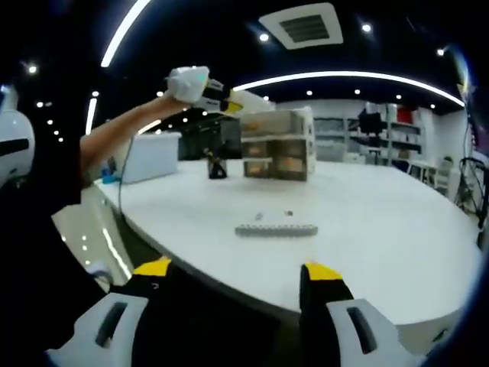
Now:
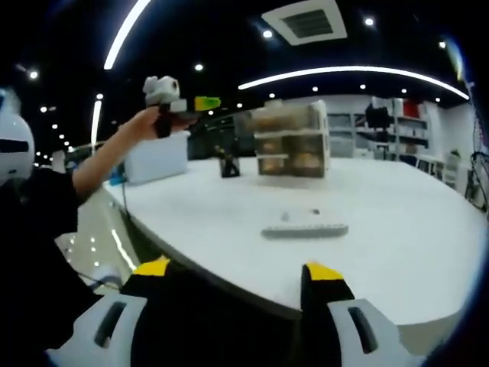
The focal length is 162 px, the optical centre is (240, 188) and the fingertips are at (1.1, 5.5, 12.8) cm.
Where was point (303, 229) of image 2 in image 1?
[273, 229]
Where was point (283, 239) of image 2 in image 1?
[255, 237]
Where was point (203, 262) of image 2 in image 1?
[194, 262]
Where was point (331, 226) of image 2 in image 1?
[300, 227]
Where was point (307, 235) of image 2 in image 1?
[277, 234]
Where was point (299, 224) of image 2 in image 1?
[270, 224]
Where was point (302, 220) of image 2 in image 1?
[275, 220]
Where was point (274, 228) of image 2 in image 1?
[246, 227]
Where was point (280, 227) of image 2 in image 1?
[251, 226]
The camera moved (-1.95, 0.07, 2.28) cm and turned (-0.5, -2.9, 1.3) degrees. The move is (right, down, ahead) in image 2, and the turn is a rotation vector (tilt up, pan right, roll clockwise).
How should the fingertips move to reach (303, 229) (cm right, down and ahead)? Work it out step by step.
Same point in image 1: (273, 229)
Lens distortion: too large to triangulate
Depth ≈ 18.1 cm
Right of the camera ≈ 7.7 cm
Down from the camera ≈ 4.9 cm
Offset = (right, down, depth) − fingertips = (7.7, 4.9, 18.1) − (1.1, 5.5, 12.8) = (6.6, -0.6, 5.3) cm
Between the fingers? no
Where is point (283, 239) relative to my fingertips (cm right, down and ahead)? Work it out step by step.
Same point in image 1: (255, 237)
Lens distortion: too large to triangulate
Depth ≈ 18.8 cm
Right of the camera ≈ 5.4 cm
Down from the camera ≈ 6.3 cm
Offset = (right, down, depth) − fingertips = (5.4, 6.3, 18.8) − (1.1, 5.5, 12.8) = (4.3, 0.8, 6.0) cm
Between the fingers? no
